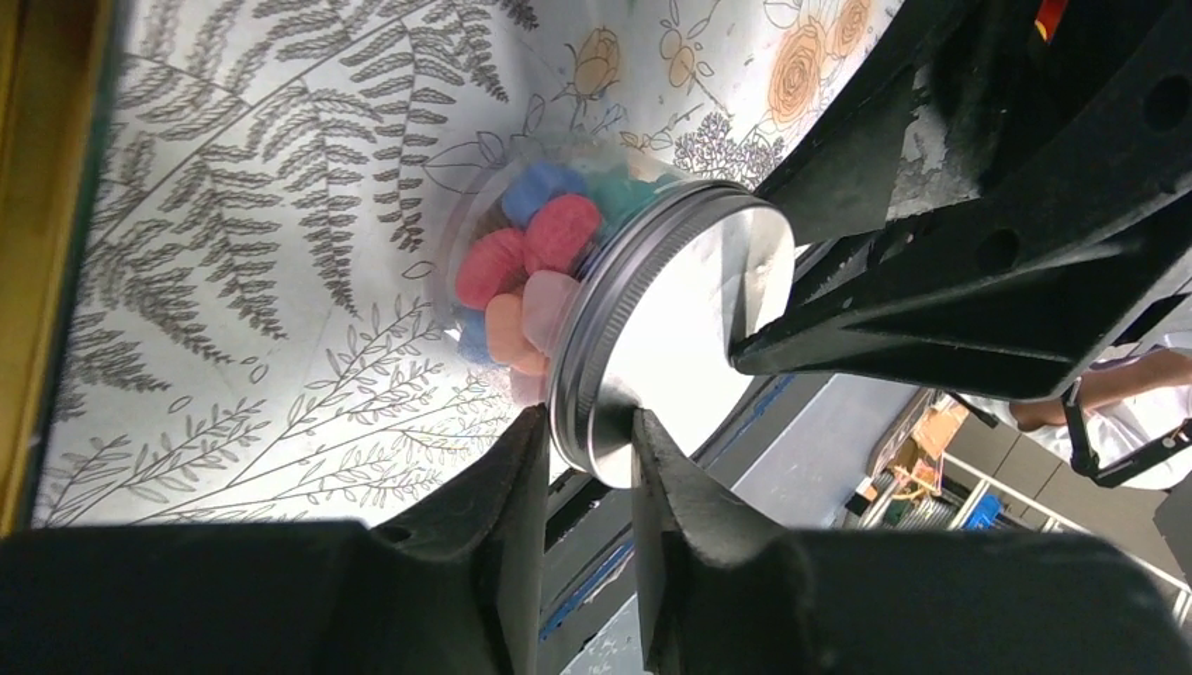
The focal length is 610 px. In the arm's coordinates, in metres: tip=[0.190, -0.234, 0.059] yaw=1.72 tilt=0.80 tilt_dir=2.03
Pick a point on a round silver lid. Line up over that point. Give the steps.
Round silver lid: pixel (689, 280)
Going straight down, the gripper lands at: (518, 367)
Gap right in the image: about 0.023 m
Gap up in the image: about 0.034 m
Image right, in the arm's axes = (cos(yaw), sin(yaw)) = (cos(1.72), sin(1.72)) = (-0.149, 0.989)
Image up, in the arm's axes = (-sin(yaw), cos(yaw)) = (-0.989, -0.149)
Move = gap right * image right + gap up * image up = 0.023 * (-0.149, 0.989) + 0.034 * (-0.989, -0.149) = (-0.037, 0.018) m
New position = tip + move = (0.190, -0.234) + (-0.037, 0.018) = (0.153, -0.216) m
Distance to move = sqrt((-0.037)^2 + 0.018^2) = 0.041 m
Lined up already (within 0.02 m)? 0.041 >= 0.02, so no
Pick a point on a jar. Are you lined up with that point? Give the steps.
Jar: pixel (614, 260)
Going straight down, the gripper lands at: (518, 367)
Gap right in the image: about 0.009 m
Gap up in the image: about 0.040 m
Image right, in the arm's axes = (cos(yaw), sin(yaw)) = (cos(1.72), sin(1.72)) = (-0.149, 0.989)
Image up, in the arm's axes = (-sin(yaw), cos(yaw)) = (-0.989, -0.149)
Move = gap right * image right + gap up * image up = 0.009 * (-0.149, 0.989) + 0.040 * (-0.989, -0.149) = (-0.041, 0.003) m
New position = tip + move = (0.190, -0.234) + (-0.041, 0.003) = (0.149, -0.231) m
Distance to move = sqrt((-0.041)^2 + 0.003^2) = 0.041 m
Lined up (within 0.02 m)? 0.041 >= 0.02, so no
